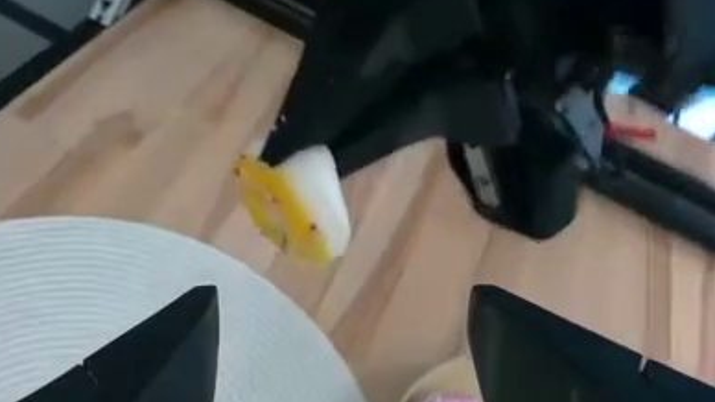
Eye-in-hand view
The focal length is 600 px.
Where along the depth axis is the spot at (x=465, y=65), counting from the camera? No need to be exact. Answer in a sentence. The spot at (x=465, y=65) sits about 20 cm away.
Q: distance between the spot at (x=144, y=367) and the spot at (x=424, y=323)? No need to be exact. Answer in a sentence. They're about 37 cm apart.
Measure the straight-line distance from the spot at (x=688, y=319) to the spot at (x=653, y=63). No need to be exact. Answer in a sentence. I'd say 40 cm.
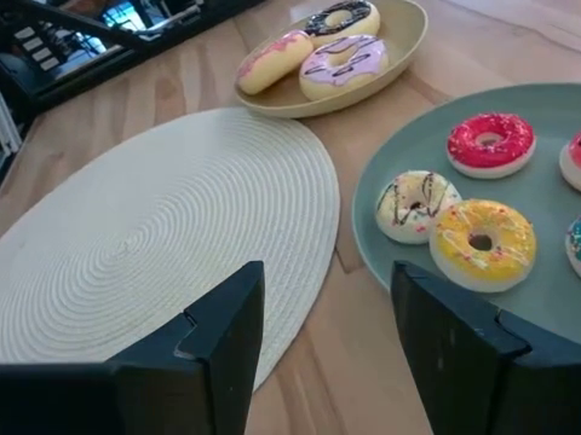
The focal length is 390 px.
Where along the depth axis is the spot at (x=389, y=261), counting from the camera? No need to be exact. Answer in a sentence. The spot at (x=389, y=261) sits about 22 cm away.
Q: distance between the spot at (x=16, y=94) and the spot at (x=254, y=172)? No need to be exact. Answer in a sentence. They're about 54 cm apart.
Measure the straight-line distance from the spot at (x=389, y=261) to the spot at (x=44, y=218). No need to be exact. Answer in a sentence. I'd say 37 cm.
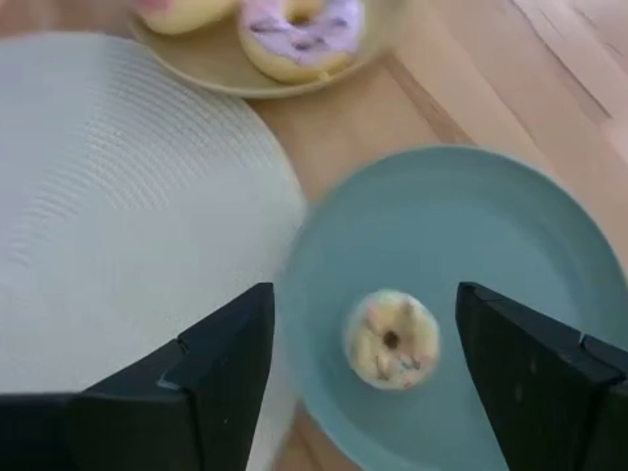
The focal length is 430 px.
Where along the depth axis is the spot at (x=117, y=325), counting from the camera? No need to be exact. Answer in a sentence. The spot at (x=117, y=325) sits about 24 cm away.
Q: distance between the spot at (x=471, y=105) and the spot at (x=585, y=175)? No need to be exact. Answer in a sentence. They're about 8 cm apart.
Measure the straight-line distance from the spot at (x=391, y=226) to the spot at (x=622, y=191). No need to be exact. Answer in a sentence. I'd say 15 cm.
